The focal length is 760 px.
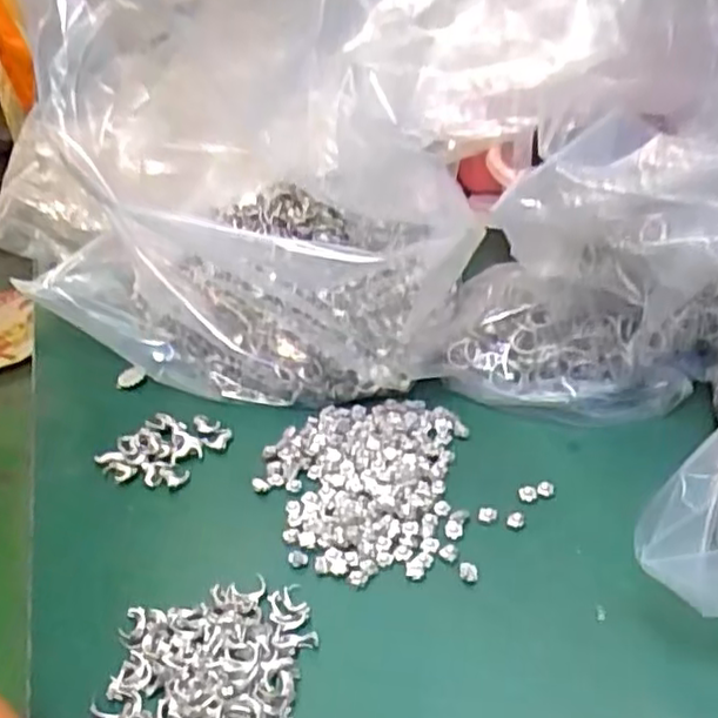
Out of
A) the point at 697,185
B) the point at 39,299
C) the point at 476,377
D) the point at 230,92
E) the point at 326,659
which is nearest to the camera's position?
the point at 326,659

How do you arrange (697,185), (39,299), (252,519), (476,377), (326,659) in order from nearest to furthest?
1. (326,659)
2. (697,185)
3. (252,519)
4. (476,377)
5. (39,299)

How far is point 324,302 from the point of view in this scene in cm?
52.7

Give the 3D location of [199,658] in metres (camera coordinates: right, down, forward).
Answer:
(-0.076, 0.142, 0.340)

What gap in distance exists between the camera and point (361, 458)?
45.4 cm

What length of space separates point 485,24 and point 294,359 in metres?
0.255

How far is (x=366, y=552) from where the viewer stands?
15.57 inches

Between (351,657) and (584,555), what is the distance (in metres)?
0.134

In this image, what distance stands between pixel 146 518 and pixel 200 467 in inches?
1.86

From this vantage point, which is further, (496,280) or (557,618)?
(496,280)

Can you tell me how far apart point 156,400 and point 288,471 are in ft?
0.409

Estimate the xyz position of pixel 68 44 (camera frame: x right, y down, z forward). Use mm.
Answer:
(-183, -192, 498)

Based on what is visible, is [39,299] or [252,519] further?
[39,299]

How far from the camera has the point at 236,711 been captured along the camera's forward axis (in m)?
0.318

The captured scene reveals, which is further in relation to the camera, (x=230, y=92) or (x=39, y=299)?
(x=230, y=92)

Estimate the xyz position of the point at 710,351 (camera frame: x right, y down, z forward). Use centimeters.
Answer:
(21.5, 0.0, 50.4)

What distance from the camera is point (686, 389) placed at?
48.6 cm

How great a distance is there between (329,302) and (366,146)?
0.118 metres

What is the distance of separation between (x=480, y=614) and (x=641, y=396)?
0.182 meters

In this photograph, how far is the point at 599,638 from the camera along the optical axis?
35.6 cm

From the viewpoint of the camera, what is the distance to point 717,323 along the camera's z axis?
0.500 metres

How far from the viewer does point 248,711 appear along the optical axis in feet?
1.047

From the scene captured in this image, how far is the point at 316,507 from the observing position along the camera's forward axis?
0.424 meters
